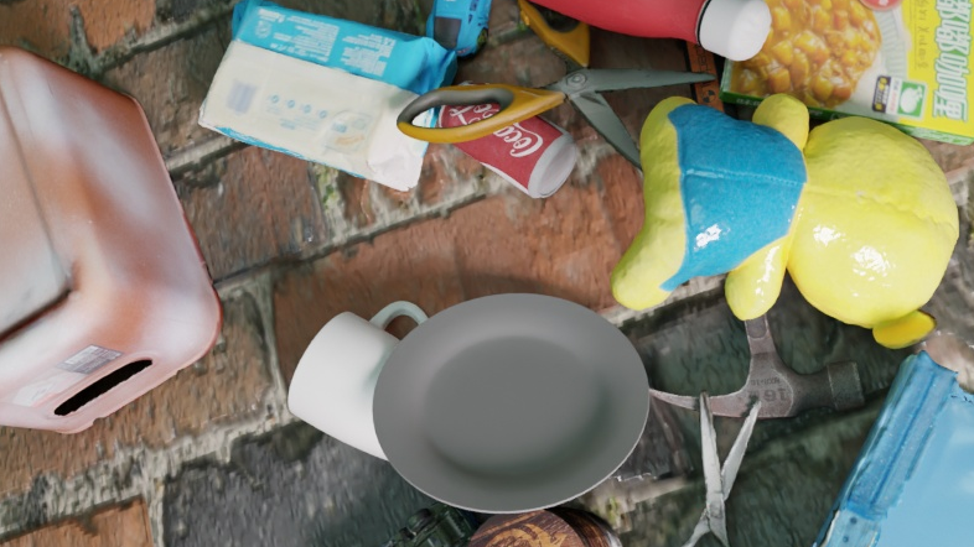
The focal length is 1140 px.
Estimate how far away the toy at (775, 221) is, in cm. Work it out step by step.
Edge pixels: (644, 188), (959, 234)
Physical size: about 19.6 cm
Size in the image = sqrt((959 - 644)^2 + (234 - 188)^2) = 318 px
Depth = focal length * physical size / size in the image = 1140 * 19.6 / 318 = 70.3 cm
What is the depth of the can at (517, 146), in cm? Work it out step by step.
Edge pixels: (441, 107), (561, 187)
Physical size: about 10.5 cm
Size in the image = sqrt((561 - 441)^2 + (187 - 107)^2) = 144 px
Depth = focal length * physical size / size in the image = 1140 * 10.5 / 144 = 83.1 cm
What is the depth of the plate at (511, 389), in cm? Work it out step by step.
Edge pixels: (373, 403), (650, 403)
Physical size: about 18.0 cm
Size in the image = 650 - 373 = 277 px
Depth = focal length * physical size / size in the image = 1140 * 18.0 / 277 = 74.1 cm
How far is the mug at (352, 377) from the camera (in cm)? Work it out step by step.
Edge pixels: (404, 300), (360, 451)
Physical size: about 11.1 cm
Size in the image = sqrt((404 - 360)^2 + (451 - 300)^2) = 157 px
Depth = focal length * physical size / size in the image = 1140 * 11.1 / 157 = 80.6 cm
